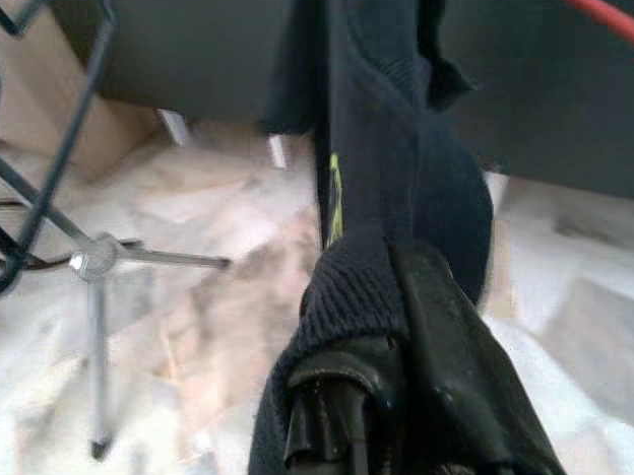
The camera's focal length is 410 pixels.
Prompt: Need the farther of the spot at pixel [242, 194] and the spot at pixel [556, 216] from the camera.
Options: the spot at pixel [556, 216] | the spot at pixel [242, 194]
Response: the spot at pixel [242, 194]

Prompt: depth from camera for the spot at pixel [576, 285]
Options: 17.2 inches | 33.7 inches | 8.8 inches | 4.5 inches
Response: 33.7 inches

Prompt: I want to know how far the spot at pixel [231, 246] is from the camera.
Options: 25.4 inches | 41.2 inches
Response: 41.2 inches

Prompt: The spot at pixel [228, 224] is less than 60 inches from camera, true?
Options: No | Yes
Response: Yes

